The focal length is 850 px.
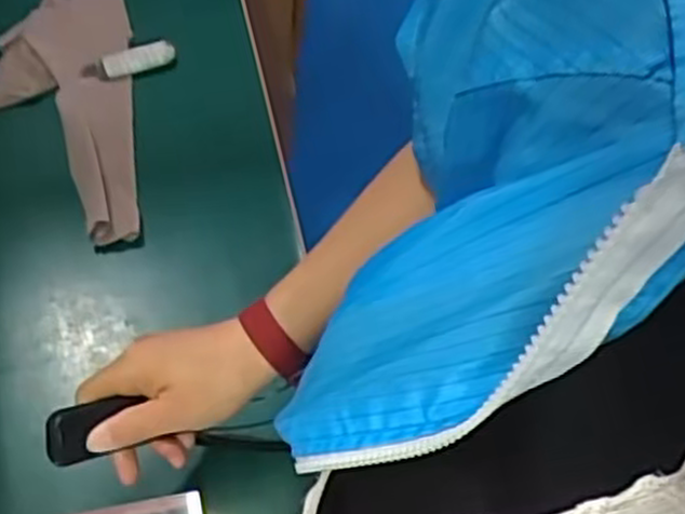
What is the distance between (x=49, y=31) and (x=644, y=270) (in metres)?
0.622

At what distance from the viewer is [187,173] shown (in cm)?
70.1

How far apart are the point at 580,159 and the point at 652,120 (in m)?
0.020

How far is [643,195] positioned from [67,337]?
0.520m

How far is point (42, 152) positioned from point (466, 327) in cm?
52.1

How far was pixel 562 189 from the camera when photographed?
0.808 ft

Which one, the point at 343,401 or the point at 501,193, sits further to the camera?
the point at 343,401

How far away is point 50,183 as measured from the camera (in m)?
0.681

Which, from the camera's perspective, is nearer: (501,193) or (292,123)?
(501,193)

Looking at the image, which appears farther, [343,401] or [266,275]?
[266,275]

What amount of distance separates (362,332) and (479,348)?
65 mm

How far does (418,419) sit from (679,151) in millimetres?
114

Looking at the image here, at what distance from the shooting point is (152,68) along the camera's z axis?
28.84 inches

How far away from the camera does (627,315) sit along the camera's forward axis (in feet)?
0.733

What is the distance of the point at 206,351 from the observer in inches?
19.01

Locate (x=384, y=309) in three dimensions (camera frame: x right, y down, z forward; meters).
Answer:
(0.015, 0.019, 0.305)

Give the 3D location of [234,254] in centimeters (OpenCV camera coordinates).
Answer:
(-9.2, -0.2, 72.1)

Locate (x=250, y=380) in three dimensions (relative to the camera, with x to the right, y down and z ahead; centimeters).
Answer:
(-5.3, 7.1, 48.4)

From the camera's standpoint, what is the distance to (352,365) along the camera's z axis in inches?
12.08

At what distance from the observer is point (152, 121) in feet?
2.303

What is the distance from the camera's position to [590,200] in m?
0.239

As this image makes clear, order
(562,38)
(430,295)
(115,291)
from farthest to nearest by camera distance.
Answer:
(115,291), (430,295), (562,38)

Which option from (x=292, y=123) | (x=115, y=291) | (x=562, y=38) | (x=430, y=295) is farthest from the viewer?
(x=292, y=123)
